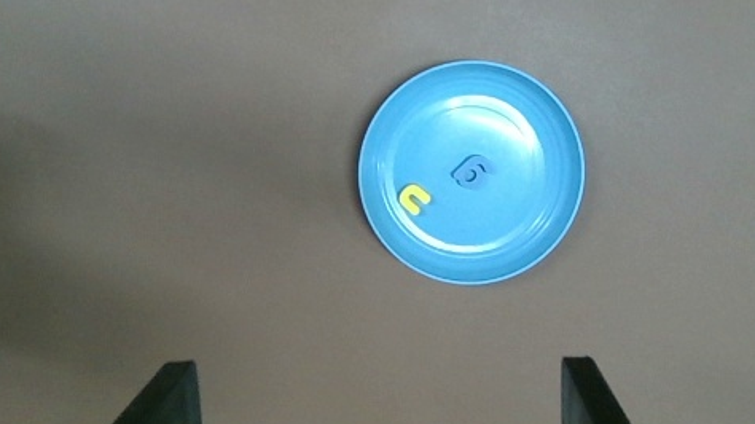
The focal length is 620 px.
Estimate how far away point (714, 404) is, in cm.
59.3
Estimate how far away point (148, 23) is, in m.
0.537
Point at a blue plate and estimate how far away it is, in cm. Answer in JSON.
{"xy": [473, 157], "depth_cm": 55.0}
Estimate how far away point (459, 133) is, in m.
0.549
